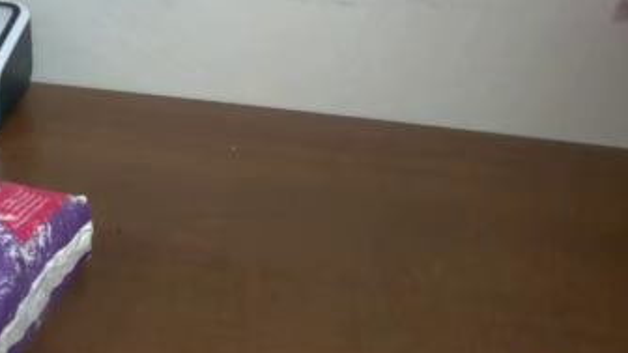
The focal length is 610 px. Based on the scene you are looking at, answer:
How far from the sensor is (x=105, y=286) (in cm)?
35.3

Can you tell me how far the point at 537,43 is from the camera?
2.043 ft

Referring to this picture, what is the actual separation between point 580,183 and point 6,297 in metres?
0.503

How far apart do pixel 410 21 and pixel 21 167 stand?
38.1cm

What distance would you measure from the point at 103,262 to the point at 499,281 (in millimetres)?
264

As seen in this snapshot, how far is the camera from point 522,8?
0.604m

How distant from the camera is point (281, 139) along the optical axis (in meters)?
0.574

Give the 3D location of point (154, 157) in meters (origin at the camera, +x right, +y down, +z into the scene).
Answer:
(-0.136, -0.016, 0.500)

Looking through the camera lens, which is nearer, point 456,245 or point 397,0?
point 456,245

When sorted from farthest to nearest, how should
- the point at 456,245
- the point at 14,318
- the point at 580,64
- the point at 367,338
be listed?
1. the point at 580,64
2. the point at 456,245
3. the point at 367,338
4. the point at 14,318

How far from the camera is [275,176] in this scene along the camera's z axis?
507 mm

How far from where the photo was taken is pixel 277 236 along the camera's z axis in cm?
43.3

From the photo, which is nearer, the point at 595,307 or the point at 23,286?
the point at 23,286

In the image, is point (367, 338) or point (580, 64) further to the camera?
point (580, 64)

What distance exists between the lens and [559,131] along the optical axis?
0.673 meters

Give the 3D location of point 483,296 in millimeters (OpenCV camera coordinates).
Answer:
(106, 77, 417)

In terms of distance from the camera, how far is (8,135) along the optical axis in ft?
1.606

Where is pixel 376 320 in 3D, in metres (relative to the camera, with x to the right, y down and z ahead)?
(0.035, 0.086, 0.376)

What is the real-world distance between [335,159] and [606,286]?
8.79 inches

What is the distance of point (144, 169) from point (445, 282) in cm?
24.3

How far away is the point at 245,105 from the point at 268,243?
24.3 cm

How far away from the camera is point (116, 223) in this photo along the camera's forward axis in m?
0.411

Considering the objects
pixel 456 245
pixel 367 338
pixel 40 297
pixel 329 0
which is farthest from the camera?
pixel 329 0
